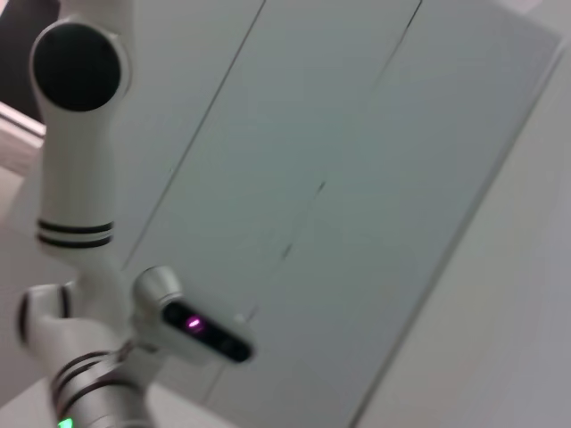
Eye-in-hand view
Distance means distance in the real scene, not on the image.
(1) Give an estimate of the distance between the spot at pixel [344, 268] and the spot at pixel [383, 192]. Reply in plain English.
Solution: The direct distance between the spot at pixel [344, 268] and the spot at pixel [383, 192] works out to 6.7 inches.
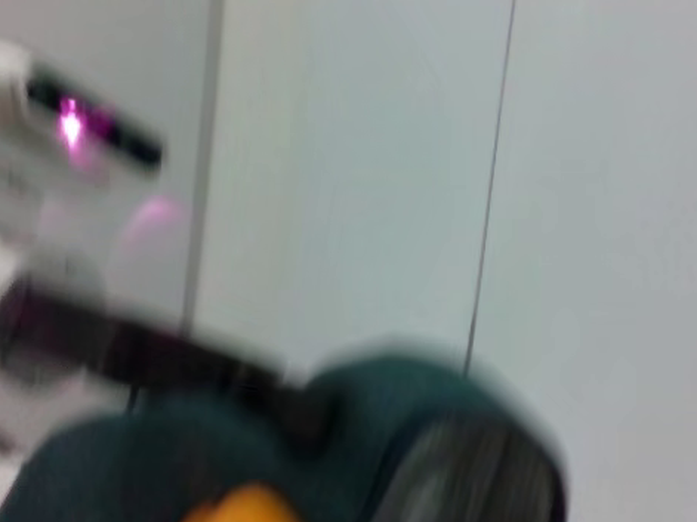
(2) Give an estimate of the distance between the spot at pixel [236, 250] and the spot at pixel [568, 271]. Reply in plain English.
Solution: The direct distance between the spot at pixel [236, 250] and the spot at pixel [568, 271] works out to 21.3 inches.
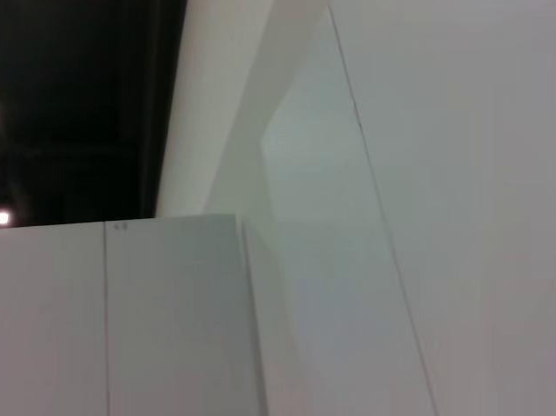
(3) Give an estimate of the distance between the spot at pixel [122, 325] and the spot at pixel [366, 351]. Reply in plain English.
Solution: The direct distance between the spot at pixel [122, 325] and the spot at pixel [366, 351] works out to 22.9 inches.
